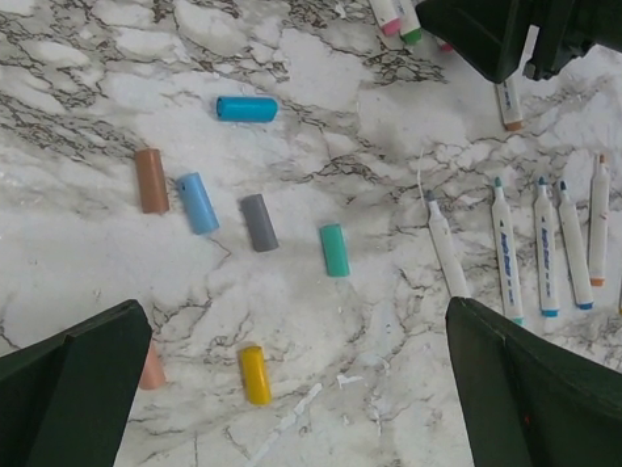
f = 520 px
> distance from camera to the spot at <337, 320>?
0.313 m
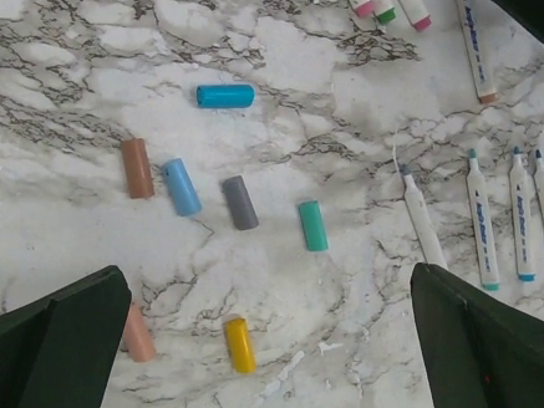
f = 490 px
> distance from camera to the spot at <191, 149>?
0.274 m
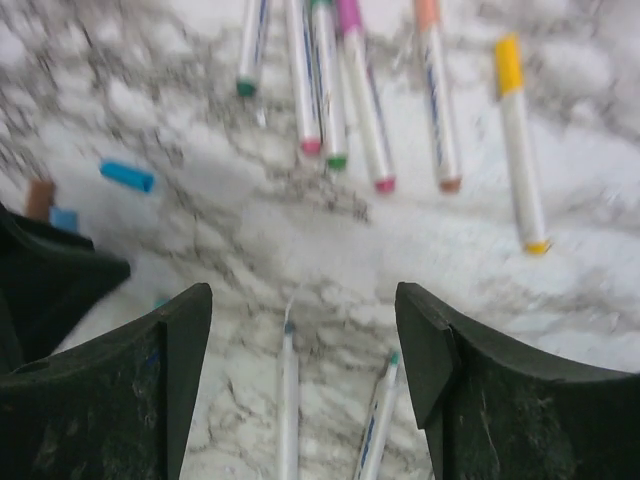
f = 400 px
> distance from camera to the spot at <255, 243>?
0.243 m
